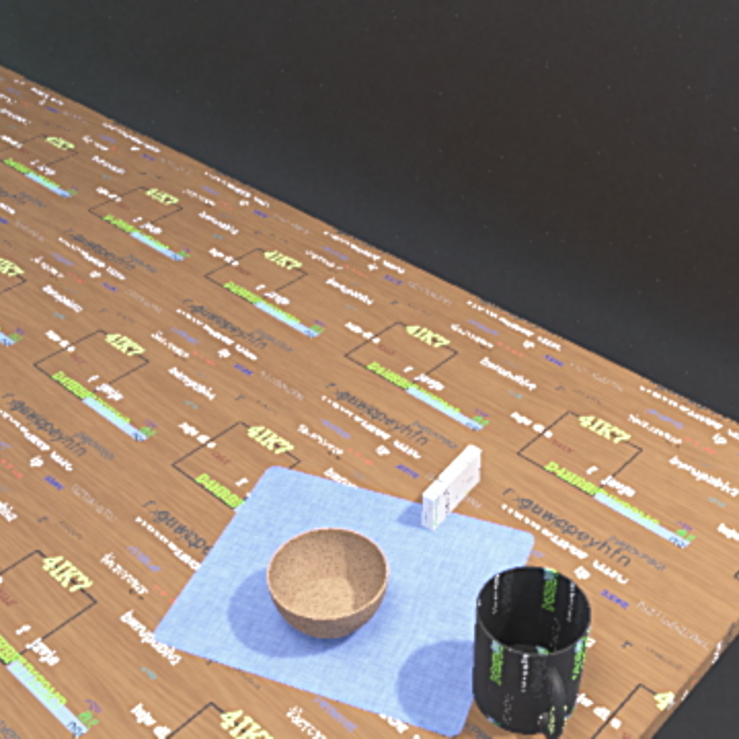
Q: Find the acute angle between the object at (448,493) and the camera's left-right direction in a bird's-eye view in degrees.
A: 54°
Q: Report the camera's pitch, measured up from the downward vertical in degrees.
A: 52°
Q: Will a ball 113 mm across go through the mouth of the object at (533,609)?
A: no
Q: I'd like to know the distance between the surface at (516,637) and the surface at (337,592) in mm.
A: 148 mm
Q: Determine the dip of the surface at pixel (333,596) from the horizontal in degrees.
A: 0°
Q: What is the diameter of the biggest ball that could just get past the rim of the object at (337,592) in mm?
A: 90 mm
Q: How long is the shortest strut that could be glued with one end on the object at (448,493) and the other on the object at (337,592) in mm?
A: 74 mm
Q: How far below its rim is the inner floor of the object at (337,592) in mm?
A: 41 mm
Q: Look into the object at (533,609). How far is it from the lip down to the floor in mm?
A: 87 mm
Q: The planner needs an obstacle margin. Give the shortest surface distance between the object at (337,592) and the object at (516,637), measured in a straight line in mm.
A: 79 mm
